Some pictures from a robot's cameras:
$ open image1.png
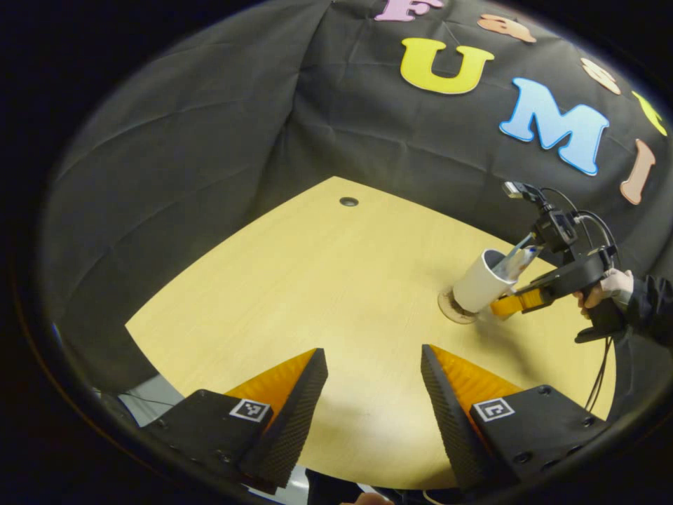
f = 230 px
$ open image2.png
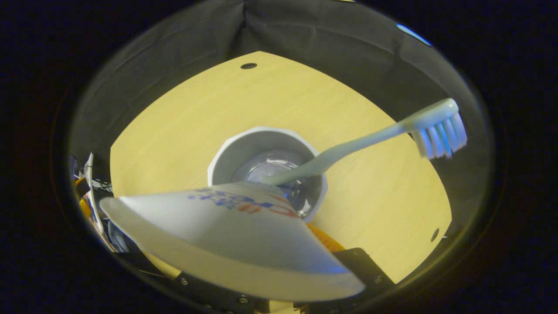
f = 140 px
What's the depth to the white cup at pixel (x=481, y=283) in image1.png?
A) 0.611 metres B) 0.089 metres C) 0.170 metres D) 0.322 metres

D) 0.322 metres

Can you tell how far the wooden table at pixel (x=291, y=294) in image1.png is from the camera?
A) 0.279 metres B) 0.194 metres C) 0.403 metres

C) 0.403 metres

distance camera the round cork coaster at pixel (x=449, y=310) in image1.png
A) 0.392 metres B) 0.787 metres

A) 0.392 metres

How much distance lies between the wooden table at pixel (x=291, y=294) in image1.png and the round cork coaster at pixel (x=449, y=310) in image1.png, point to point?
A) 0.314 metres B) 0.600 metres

A) 0.314 metres

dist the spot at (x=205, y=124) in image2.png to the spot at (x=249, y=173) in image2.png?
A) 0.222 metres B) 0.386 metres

A) 0.222 metres

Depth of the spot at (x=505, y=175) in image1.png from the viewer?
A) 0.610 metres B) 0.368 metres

A) 0.610 metres

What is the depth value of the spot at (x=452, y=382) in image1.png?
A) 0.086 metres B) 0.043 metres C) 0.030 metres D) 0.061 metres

A) 0.086 metres

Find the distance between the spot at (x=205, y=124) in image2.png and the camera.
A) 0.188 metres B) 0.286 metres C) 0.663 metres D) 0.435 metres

B) 0.286 metres

